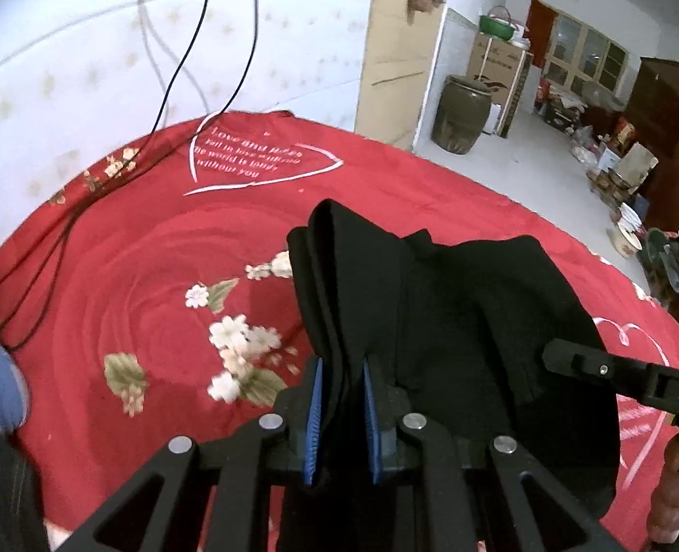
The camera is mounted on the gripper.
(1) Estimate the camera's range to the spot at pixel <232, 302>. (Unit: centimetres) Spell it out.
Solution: twenty-three centimetres
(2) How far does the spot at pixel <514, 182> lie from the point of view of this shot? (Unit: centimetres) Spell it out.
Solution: one hundred sixty-six centimetres
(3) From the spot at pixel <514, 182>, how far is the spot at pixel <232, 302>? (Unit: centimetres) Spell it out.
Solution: two hundred centimetres
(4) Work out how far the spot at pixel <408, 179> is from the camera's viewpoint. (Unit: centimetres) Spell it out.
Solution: thirty-nine centimetres
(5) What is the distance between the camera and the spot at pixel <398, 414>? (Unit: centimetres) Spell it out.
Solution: eight centimetres
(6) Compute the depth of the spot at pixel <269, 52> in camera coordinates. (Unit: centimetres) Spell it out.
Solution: forty-two centimetres
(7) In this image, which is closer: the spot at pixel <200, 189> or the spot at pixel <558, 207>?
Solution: the spot at pixel <200, 189>
